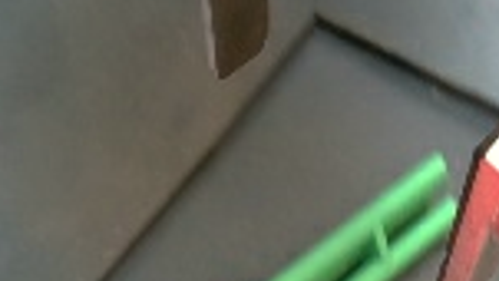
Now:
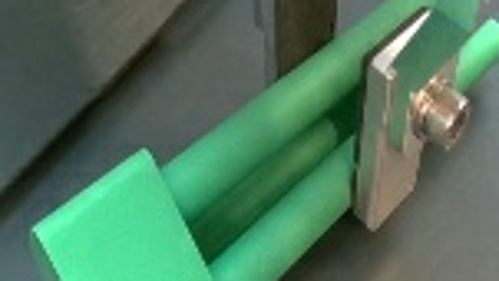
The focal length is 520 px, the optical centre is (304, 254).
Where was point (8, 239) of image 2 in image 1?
[127, 273]
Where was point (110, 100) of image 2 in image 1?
[180, 191]
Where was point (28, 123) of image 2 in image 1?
[138, 211]
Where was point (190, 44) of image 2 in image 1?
[227, 154]
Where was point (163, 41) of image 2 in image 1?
[211, 150]
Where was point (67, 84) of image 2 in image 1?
[159, 186]
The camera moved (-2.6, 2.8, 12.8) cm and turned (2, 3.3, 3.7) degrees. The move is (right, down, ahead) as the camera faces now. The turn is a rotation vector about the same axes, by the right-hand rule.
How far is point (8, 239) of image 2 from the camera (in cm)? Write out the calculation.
Same point in image 1: (127, 273)
Lens distortion: small
With the camera's turn undone = (127, 273) rotated by (-2, -3.3, -3.7) degrees = (95, 304)
Parallax in x = 95 - 8 = 87 px
Pixels from centre = 95 - 304 = -209 px
Depth = (focal length * move right - pixels from centre * move ahead) / parallax = (520 * (-2.6) - (-209) * 12.8) / 87 = (-1352 - (-2675.2)) / 87 = 1323.2 / 87 = 15.2 cm
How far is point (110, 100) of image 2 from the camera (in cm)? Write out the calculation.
Same point in image 1: (180, 191)
Lens distortion: small, but non-square pixels can throw off triangulation
Depth ~ 17.9 cm
